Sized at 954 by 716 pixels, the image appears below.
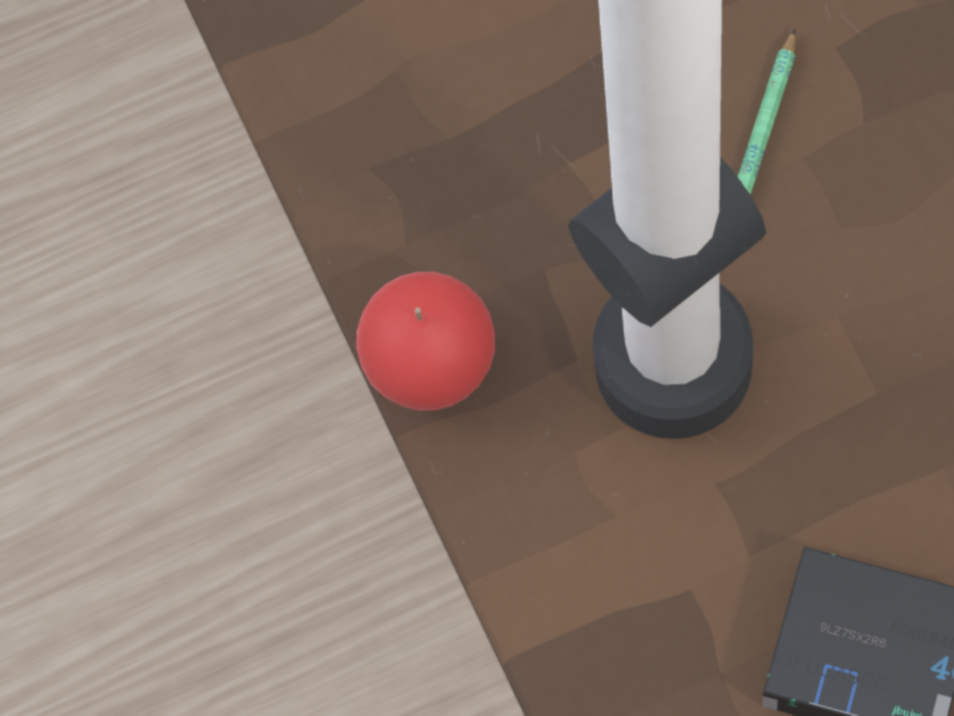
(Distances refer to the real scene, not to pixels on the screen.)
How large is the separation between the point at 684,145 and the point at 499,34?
36.5cm

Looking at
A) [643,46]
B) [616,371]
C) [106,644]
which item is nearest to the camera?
[643,46]

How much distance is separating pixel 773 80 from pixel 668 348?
18.5cm

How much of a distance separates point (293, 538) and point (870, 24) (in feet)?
2.497

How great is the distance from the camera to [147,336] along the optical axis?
2.154 m

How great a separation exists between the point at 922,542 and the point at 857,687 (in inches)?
3.34

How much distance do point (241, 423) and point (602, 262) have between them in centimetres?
90.6

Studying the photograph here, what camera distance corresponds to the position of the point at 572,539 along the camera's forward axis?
138.5cm

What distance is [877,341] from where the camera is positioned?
1406 mm

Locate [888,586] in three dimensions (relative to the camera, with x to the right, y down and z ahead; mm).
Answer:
(181, 101, 1338)

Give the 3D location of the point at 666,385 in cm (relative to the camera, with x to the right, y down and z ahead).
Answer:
(8.5, 1.2, 137.0)

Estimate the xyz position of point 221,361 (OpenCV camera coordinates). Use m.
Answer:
(-0.180, 0.003, 2.143)

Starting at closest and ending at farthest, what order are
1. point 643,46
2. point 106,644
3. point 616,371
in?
point 643,46, point 616,371, point 106,644

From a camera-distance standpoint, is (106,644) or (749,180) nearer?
(749,180)

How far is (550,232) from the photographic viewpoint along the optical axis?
56.61 inches

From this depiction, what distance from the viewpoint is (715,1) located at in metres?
1.036

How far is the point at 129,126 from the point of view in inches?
87.11

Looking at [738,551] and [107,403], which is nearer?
[738,551]

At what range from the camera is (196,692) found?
6.763 feet

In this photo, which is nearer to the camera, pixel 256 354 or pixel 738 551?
pixel 738 551

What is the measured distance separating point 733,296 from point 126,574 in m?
0.814

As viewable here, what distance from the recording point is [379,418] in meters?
2.119

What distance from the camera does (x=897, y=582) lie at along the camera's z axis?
1338 mm
